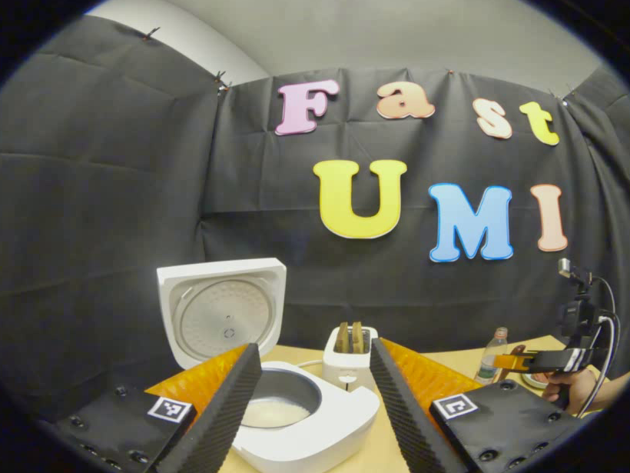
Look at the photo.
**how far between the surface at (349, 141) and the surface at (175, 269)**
approximately 34.7 inches

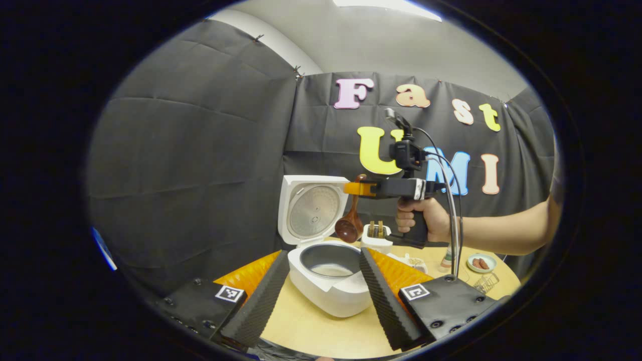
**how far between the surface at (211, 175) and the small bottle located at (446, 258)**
approximately 47.1 inches

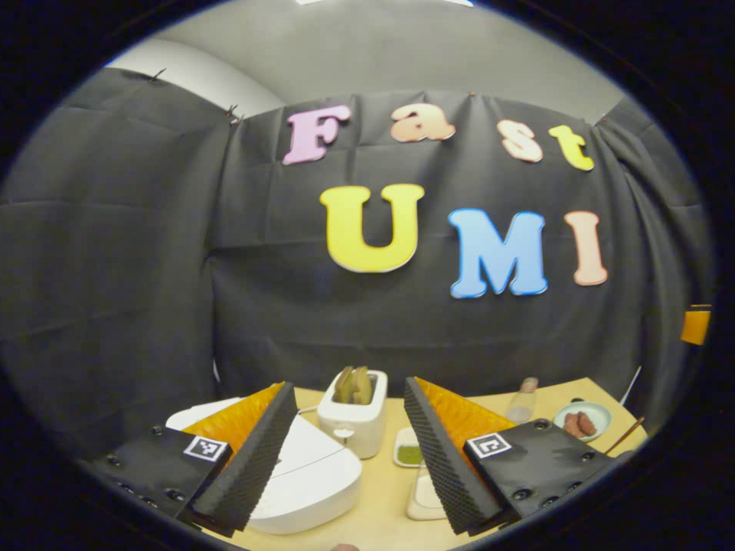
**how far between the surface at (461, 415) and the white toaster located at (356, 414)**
approximately 17.1 inches

